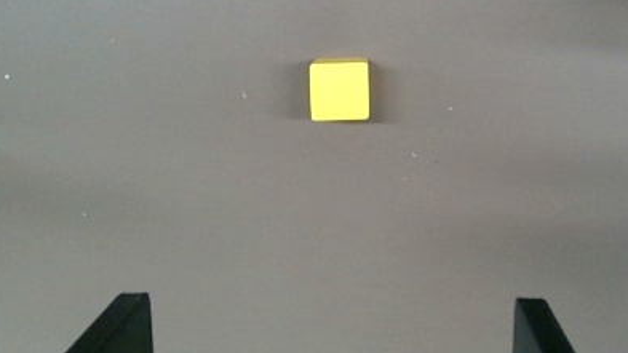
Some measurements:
In image space, the end effector points at the block located at [337, 82] after moving up.
The forward distance from the fingertips along the approach axis to the block located at [337, 82] is 0.366 meters.
To center on the block located at [337, 82], the arm must translate left.
